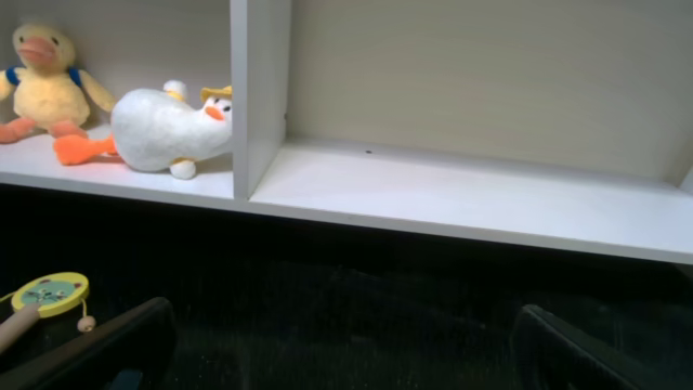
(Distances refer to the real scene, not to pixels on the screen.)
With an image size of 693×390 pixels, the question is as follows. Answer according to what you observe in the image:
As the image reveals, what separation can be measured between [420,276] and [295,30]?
1.057 ft

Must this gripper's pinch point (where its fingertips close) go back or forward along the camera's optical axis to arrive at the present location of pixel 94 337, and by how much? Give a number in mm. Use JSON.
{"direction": "back", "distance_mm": 27}

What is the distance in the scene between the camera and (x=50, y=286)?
0.947 feet

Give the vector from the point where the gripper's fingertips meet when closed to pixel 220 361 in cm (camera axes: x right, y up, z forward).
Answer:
(-9.5, -9.4, 17.0)

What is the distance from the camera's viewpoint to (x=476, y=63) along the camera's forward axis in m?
0.444

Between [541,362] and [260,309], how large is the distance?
0.276 meters

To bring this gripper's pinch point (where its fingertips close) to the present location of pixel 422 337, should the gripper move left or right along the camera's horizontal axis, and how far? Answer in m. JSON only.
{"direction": "right", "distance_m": 0.068}

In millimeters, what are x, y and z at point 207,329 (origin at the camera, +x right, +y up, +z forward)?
(-115, -110, 295)

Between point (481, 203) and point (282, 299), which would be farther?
point (481, 203)

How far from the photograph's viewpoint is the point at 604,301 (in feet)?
1.211

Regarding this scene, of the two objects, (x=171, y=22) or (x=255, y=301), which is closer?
(x=255, y=301)

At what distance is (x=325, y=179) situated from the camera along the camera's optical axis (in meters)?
0.374

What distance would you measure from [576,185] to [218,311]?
450mm

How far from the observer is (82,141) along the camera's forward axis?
1.084 ft

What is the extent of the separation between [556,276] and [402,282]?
0.182 meters

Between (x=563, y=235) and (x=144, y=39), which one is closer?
(x=563, y=235)

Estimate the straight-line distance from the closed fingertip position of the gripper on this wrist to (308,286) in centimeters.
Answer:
26.2

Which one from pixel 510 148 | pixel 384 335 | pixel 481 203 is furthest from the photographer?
pixel 510 148

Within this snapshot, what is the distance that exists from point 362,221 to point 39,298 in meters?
0.267

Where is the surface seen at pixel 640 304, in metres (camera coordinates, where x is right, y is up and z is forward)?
(0.312, -0.112, 0.370)

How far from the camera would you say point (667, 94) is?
0.461 metres

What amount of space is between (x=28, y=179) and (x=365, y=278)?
32.1cm

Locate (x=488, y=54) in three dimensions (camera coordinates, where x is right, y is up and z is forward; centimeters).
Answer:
(18.0, 17.9, 44.0)

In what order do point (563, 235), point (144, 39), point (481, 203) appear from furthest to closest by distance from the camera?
1. point (144, 39)
2. point (481, 203)
3. point (563, 235)

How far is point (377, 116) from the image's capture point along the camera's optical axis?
474 mm

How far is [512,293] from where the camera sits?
36.9 centimetres

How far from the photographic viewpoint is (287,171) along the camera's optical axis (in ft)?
1.240
